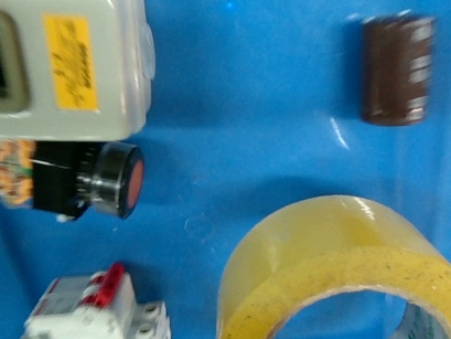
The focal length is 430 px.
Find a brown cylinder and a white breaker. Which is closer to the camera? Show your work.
Brown cylinder: at (397, 42), depth ≈ 17.5 cm
White breaker: at (88, 334), depth ≈ 21.9 cm
Depths: 17.5 < 21.9
Closer to the camera: brown cylinder
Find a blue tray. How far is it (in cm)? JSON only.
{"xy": [255, 130], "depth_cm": 21.2}
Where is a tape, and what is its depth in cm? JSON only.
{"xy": [323, 246], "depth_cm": 12.9}
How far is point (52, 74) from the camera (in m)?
0.14
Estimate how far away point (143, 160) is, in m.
0.22
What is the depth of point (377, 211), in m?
0.15
